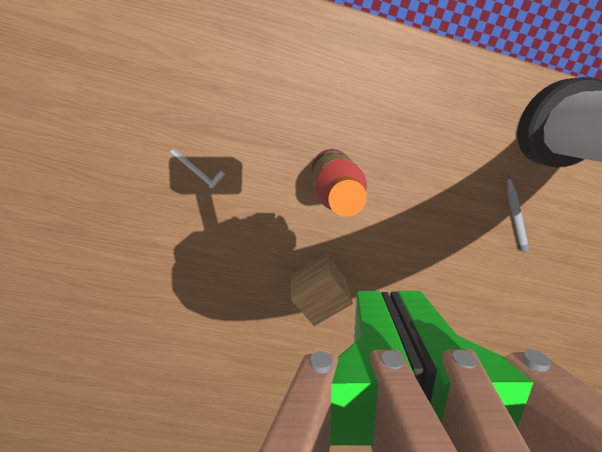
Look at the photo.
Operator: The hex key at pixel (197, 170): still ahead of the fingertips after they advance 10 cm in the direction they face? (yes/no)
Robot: yes
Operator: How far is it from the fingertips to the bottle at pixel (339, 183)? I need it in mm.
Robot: The gap between the jaw tips and the bottle at pixel (339, 183) is about 149 mm.
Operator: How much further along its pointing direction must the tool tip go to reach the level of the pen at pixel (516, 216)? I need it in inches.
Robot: The forward distance from the fingertips along the approach axis to the pen at pixel (516, 216) is 10.4 in.
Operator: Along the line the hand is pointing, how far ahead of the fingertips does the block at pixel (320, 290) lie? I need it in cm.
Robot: The along-axis distance from the fingertips to the block at pixel (320, 290) works out to 21.5 cm.
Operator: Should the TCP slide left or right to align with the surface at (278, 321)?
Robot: For alignment with the surface at (278, 321), the direction of travel is left.
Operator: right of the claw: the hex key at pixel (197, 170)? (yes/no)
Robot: no
